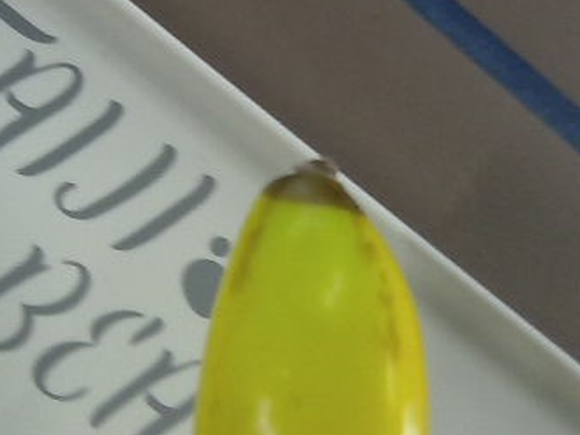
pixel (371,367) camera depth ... 11.9 cm
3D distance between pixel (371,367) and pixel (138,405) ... 9.6 cm
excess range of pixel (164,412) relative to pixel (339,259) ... 7.8 cm
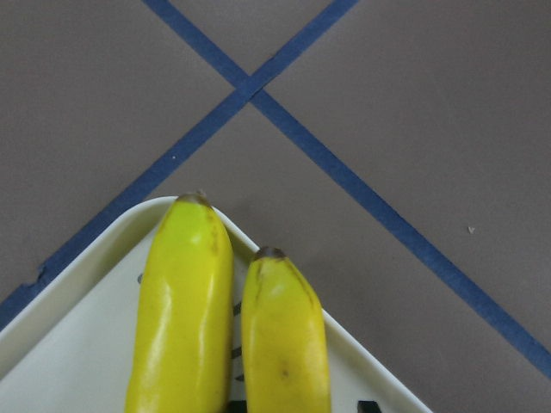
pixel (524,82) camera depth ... 20.8 cm
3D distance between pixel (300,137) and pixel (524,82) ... 12.1 cm
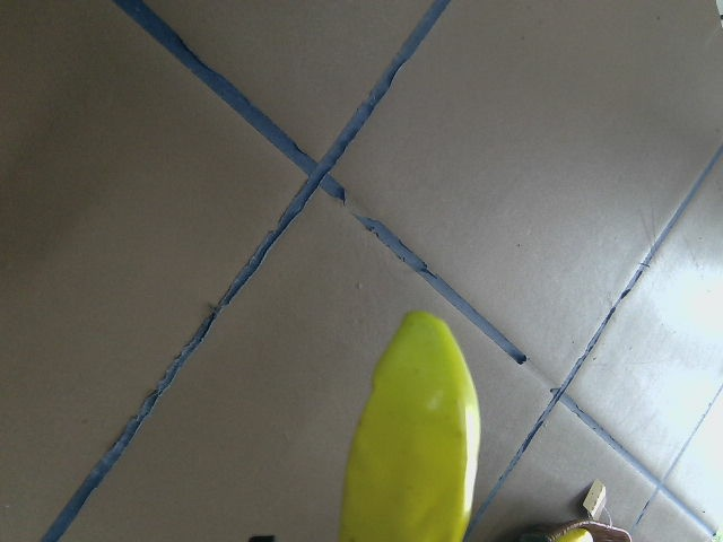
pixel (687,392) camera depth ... 76.7 cm
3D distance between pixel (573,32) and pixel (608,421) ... 47.1 cm
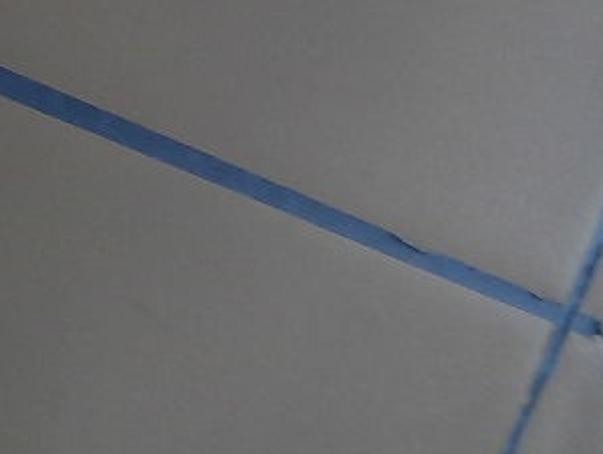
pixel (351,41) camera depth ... 39.4 cm
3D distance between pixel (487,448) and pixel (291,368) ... 12.0 cm
